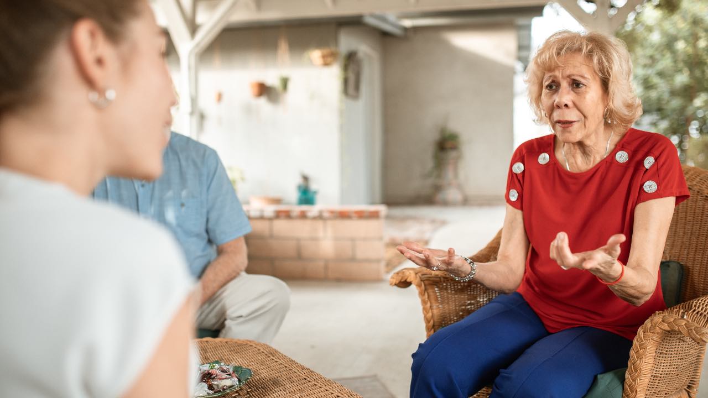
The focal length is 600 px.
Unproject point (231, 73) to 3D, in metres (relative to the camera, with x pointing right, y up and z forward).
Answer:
(-1.65, 1.69, 8.12)

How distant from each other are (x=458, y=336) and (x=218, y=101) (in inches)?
281

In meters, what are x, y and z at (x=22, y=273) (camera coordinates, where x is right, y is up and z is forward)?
(-0.26, -0.06, 0.48)

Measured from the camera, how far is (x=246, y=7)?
669 cm

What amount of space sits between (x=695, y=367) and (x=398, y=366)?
4.72 feet

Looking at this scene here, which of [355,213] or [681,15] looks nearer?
[355,213]

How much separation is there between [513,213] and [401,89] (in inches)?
357

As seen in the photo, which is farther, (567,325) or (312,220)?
(312,220)

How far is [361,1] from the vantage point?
6141mm

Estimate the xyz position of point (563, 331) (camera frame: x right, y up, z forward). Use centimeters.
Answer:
(53, -33, 151)

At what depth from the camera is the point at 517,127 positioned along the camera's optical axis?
10758 millimetres

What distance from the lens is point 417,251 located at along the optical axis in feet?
5.08

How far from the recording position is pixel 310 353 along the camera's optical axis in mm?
3000

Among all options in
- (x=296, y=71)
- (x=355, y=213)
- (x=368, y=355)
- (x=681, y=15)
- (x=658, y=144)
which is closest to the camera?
(x=658, y=144)

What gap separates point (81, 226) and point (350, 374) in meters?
2.34

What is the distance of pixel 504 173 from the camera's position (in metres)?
10.2

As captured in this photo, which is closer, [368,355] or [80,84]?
[80,84]

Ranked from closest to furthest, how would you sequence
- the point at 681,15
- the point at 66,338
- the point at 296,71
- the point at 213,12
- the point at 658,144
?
the point at 66,338, the point at 658,144, the point at 213,12, the point at 296,71, the point at 681,15

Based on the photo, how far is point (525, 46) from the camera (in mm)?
11055

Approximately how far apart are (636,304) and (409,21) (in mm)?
8733

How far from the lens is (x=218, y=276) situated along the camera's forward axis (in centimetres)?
205

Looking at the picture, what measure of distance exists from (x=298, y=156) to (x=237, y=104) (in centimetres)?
110

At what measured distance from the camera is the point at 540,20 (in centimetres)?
1034
